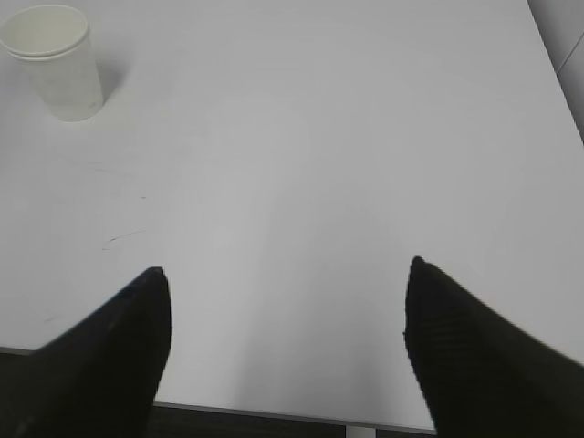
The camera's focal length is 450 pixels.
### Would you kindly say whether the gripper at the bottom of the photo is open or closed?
The gripper is open, with its two fingers apart.

### How much farther away does the cup at x=57, y=61 sit than the surface at x=537, y=384? (in centimeters) Answer in a sentence.
The depth offset of the cup at x=57, y=61 relative to the surface at x=537, y=384 is 32.2cm.

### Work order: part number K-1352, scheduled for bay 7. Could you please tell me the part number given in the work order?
The part number is K-1352.

### Give the depth of the surface at x=516, y=387 relative to the camera. (in centimeters) Answer in a sentence.
Measured from the camera, the surface at x=516, y=387 is 7.0cm away.

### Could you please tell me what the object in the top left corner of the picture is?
It is a white cup.

### Which sits closer to the camera, the surface at x=197, y=176 or the surface at x=109, y=363, in this frame? Answer in a sentence.
Of the surface at x=197, y=176 and the surface at x=109, y=363, the one in front from the camera's view is the surface at x=109, y=363.

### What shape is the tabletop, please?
The tabletop is rectangular.

